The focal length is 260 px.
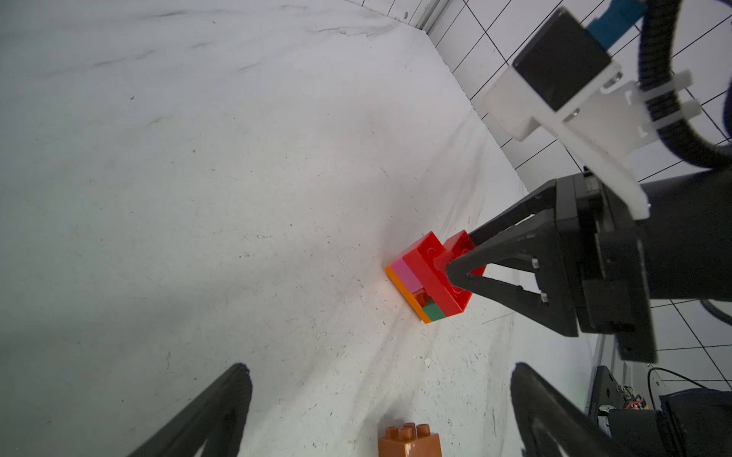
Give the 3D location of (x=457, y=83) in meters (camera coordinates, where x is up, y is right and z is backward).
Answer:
(0.309, 0.177, -0.580)

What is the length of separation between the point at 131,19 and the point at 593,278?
0.365m

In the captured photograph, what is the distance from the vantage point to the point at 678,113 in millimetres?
108

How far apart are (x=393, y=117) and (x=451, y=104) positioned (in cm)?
20.5

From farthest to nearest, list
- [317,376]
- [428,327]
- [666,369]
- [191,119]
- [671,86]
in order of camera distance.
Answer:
[666,369] > [428,327] > [191,119] > [317,376] > [671,86]

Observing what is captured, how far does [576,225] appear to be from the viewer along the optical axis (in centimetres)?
12.1

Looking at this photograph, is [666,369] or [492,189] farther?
[666,369]

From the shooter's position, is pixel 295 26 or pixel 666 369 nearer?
pixel 295 26

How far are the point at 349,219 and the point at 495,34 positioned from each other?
56.4cm

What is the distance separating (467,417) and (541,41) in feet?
0.868

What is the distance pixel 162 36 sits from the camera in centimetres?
22.1

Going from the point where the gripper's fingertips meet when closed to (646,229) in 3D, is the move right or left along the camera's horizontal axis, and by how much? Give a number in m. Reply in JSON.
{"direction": "right", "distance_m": 0.123}

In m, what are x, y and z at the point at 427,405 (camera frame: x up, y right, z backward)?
(-0.138, 0.040, -0.215)

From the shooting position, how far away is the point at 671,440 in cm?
27.8

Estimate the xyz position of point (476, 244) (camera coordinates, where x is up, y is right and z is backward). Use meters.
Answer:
(-0.011, 0.076, -0.202)

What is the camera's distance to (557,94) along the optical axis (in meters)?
0.116

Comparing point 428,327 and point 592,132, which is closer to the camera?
point 592,132

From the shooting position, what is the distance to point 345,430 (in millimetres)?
174

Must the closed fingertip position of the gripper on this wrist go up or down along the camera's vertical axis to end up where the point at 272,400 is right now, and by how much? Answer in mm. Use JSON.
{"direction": "down", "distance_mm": 49}

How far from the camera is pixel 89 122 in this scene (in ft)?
0.547

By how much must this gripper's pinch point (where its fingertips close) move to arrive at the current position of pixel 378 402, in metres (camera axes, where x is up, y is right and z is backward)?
(-0.072, -0.001, -0.099)

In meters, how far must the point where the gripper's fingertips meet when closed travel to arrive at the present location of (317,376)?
0.104

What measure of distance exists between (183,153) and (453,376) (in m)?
0.287

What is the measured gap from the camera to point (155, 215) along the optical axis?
0.543 ft

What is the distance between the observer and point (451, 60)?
62.9 cm

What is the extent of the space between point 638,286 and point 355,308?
172mm

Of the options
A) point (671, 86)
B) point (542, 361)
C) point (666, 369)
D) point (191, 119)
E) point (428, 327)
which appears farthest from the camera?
point (666, 369)
